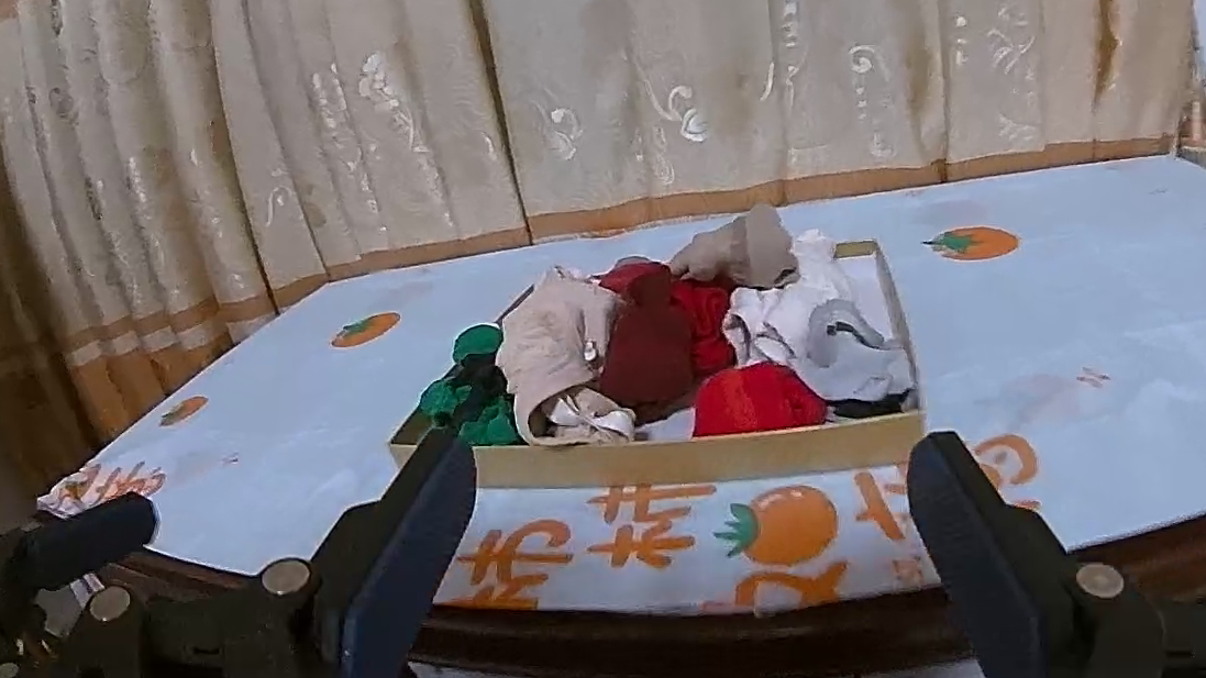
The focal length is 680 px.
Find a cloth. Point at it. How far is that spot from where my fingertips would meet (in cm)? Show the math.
Where the fingertips would meet: at (694, 443), depth: about 12.9 cm
Cloth: at (763, 396), depth: about 34.7 cm
Forward = object depth - fingertip depth = 34.7 - 12.9 = 21.8 cm
Right of the fingertips: about 3.8 cm
Down from the fingertips: about 3.6 cm
Total distance = sqrt(forward^2 + right^2 + down^2) = sqrt(21.8^2 + 3.8^2 + 3.6^2) = 22.4 cm
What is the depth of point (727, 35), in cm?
72.7
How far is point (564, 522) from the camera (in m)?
0.325
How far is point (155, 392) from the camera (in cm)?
97.2
